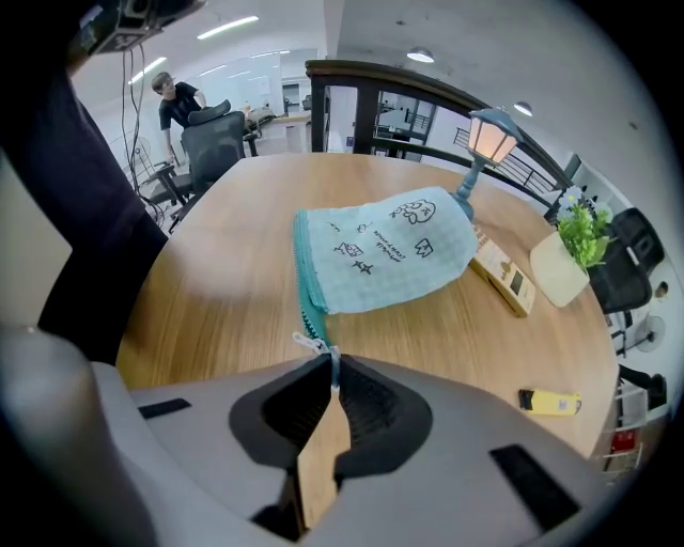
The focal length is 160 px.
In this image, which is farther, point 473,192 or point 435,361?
point 473,192

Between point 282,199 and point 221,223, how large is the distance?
97 mm

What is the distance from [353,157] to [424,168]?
200mm

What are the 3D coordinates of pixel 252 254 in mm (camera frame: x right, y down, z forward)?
(-95, -24, 164)

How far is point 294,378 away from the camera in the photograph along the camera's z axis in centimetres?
7.1

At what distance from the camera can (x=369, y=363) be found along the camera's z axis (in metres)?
0.09

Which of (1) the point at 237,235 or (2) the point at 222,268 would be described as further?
(1) the point at 237,235

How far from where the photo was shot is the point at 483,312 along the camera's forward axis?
13.5 centimetres

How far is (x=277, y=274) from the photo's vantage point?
0.15 m

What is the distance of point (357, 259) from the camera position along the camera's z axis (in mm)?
152

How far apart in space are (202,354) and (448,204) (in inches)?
10.74

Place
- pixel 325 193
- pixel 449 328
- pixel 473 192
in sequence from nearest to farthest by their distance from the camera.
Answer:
pixel 449 328 → pixel 325 193 → pixel 473 192

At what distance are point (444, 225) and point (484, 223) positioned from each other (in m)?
0.20

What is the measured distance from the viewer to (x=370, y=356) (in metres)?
0.11

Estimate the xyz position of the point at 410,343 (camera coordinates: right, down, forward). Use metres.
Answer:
(0.058, 0.054, 0.119)

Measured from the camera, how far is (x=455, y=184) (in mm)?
328

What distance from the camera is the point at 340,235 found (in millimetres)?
172

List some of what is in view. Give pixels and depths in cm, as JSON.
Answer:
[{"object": "pouch", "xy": [385, 248], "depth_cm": 15.5}, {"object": "table", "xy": [214, 288], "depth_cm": 13.8}]
